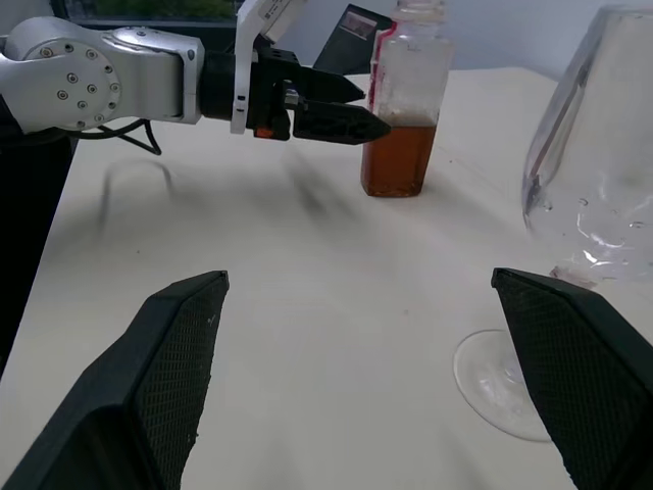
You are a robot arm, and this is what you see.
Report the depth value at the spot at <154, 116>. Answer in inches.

11.4 in.

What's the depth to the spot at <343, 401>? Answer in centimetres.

20.4 cm.

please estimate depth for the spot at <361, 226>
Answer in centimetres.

32.8 cm.

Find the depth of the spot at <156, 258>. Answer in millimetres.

289 mm.

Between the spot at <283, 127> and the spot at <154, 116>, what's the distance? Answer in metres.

0.093 m.

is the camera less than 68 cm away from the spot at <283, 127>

Yes.

